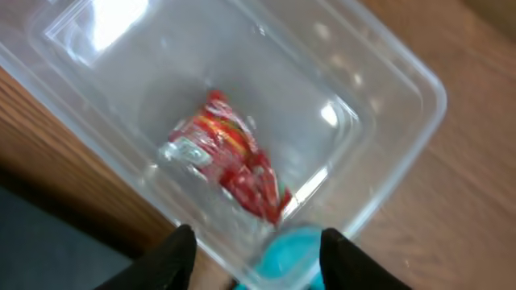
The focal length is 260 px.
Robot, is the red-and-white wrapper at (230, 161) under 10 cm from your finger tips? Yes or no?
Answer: no
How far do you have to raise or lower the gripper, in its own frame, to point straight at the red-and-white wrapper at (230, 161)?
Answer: 3.9 cm down
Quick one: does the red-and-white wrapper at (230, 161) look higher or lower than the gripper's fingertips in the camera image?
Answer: higher
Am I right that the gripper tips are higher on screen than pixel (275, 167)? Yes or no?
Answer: no
